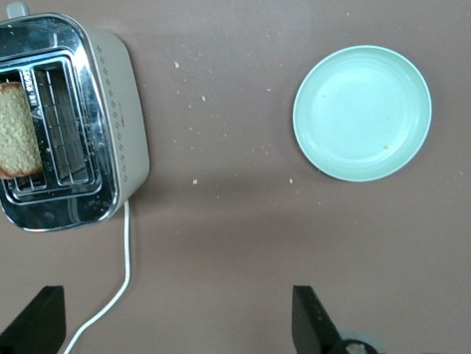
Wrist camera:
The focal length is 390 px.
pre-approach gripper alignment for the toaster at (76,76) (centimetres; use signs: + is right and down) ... -13.2, -11.8
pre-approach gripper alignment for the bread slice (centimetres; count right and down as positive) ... -21.1, -6.9
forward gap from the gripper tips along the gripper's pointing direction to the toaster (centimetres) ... 27.4
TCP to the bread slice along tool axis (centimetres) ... 25.8
